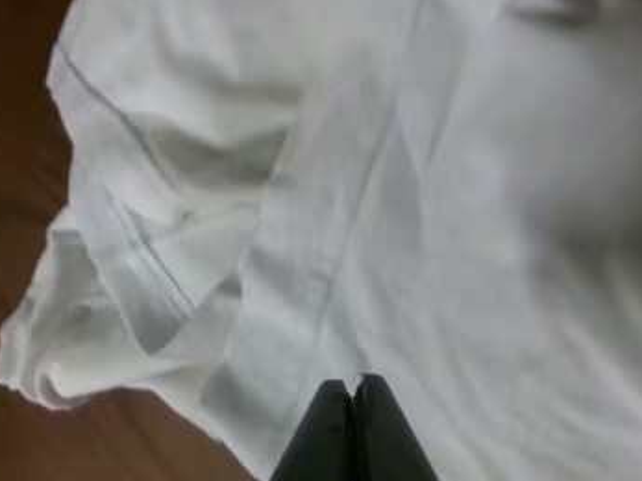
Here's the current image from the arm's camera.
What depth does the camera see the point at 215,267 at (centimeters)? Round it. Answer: It's 18 cm away.
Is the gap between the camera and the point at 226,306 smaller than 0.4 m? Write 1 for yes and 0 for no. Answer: 1
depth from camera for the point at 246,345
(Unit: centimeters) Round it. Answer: It's about 17 cm away.
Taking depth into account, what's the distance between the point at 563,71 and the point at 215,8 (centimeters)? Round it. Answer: Roughly 10 cm.
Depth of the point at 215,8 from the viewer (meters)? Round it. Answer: I'd estimate 0.17 m.
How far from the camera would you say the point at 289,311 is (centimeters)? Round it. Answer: The camera is 16 cm from the point at 289,311.
